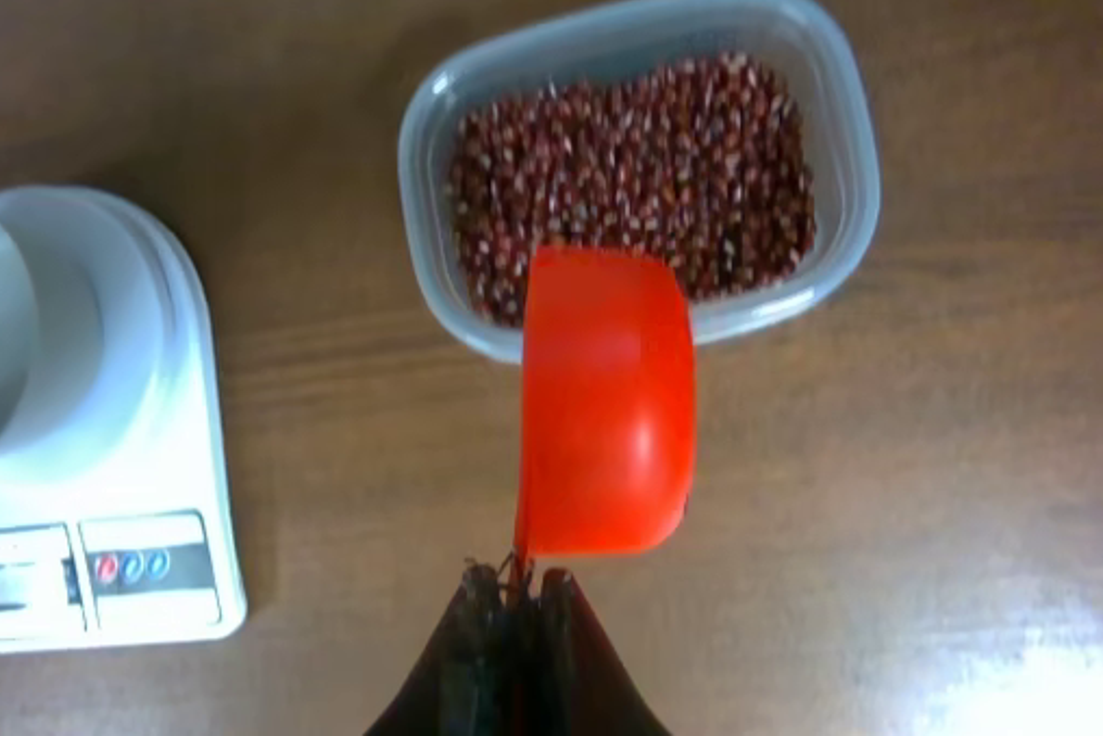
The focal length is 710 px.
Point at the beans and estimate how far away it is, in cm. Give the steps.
Pixel: (635, 161)
Edge pixels: (451, 231), (806, 154)
Size in the image = √((806 - 451)² + (231 - 154)²) = 363 px
Physical size ≈ 13.7 cm
Depth = focal length · physical size / size in the image = 710 · 13.7 / 363 = 26.8 cm
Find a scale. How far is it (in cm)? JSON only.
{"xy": [100, 496], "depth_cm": 33.2}
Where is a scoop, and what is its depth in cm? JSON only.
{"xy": [606, 409], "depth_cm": 9.4}
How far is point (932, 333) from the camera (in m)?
0.289
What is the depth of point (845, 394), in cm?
29.4
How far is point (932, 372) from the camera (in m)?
0.288
